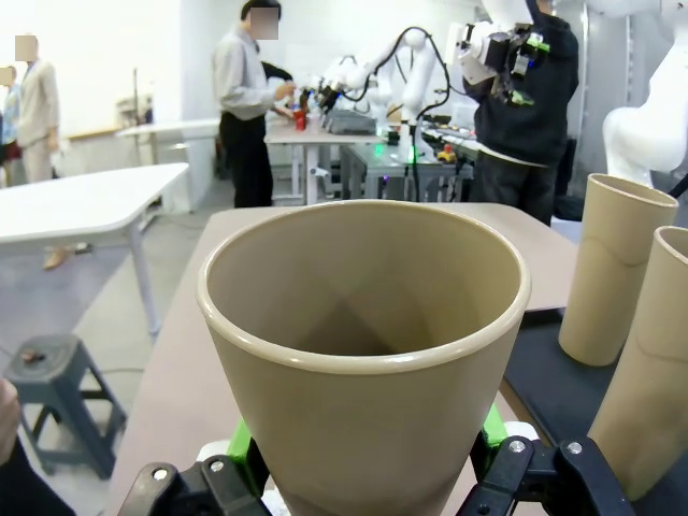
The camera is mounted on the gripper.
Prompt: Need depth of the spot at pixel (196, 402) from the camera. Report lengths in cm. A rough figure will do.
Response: 27

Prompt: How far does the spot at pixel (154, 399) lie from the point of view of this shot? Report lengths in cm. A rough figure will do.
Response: 26

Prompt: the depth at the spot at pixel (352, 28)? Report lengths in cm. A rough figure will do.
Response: 436

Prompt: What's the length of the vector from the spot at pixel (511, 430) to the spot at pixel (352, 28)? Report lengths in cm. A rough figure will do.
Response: 523

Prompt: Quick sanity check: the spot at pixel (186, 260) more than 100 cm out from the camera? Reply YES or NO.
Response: YES

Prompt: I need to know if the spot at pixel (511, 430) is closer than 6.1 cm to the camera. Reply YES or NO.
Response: NO

